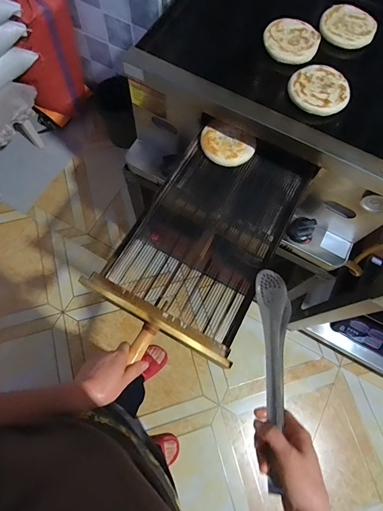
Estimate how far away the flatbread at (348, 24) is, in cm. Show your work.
Opposite edges: (318, 27), (377, 27)
Real size ~ 13.9 cm
Size in the image = 377 - 318 = 59 px
Focal length ~ 310 px
Distance = focal length * real size / size in the image = 310 * 13.9 / 59 = 73.0 cm
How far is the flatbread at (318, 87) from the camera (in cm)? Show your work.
Opposite edges: (287, 90), (350, 90)
Real size ~ 13.5 cm
Size in the image = 350 - 287 = 63 px
Distance = focal length * real size / size in the image = 310 * 13.5 / 63 = 66.4 cm
